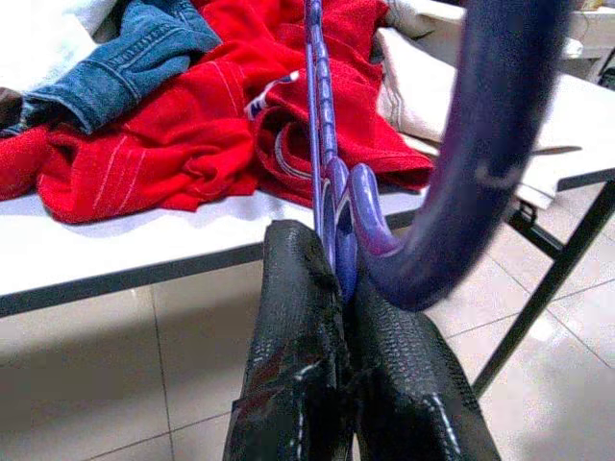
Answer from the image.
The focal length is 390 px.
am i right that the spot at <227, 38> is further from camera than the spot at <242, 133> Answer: yep
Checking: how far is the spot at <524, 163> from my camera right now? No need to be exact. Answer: 5 centimetres
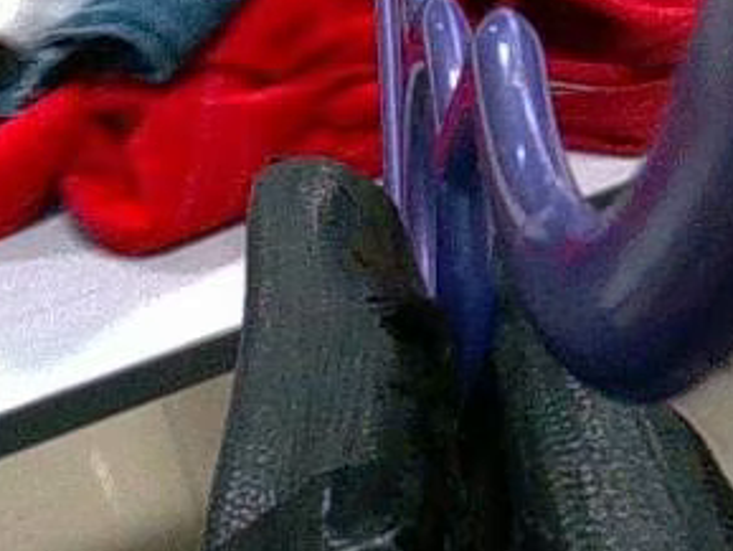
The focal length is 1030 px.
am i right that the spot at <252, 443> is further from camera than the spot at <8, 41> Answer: nope
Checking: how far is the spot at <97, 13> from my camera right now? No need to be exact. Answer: 31 centimetres
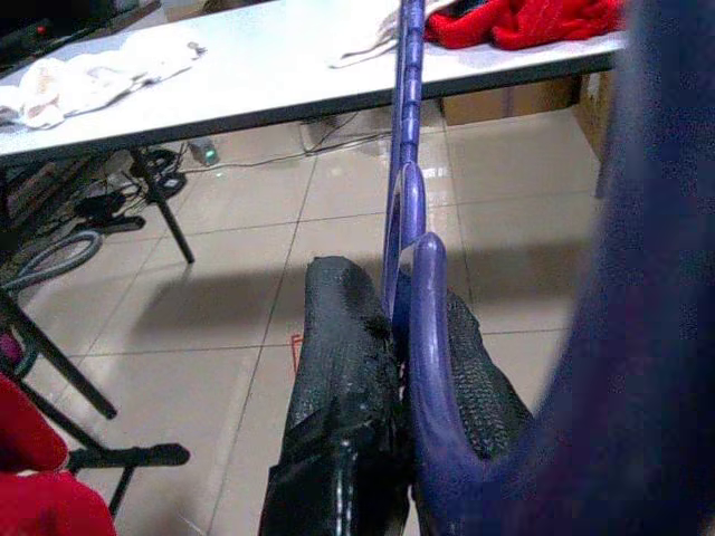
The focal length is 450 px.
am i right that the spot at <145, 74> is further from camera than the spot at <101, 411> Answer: nope
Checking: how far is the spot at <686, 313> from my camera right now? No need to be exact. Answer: 5 centimetres
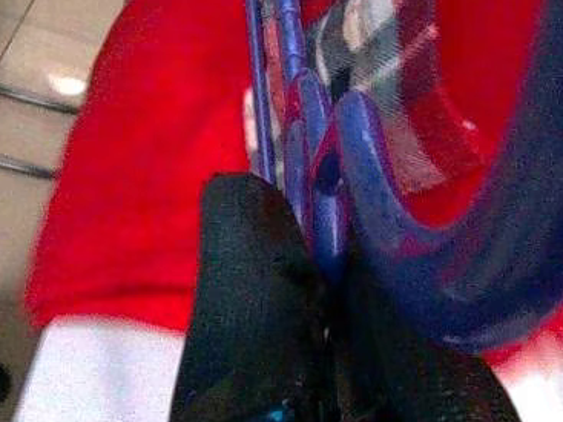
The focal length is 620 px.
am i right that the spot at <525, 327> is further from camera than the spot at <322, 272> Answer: nope
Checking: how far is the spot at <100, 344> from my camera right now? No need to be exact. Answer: 20 centimetres
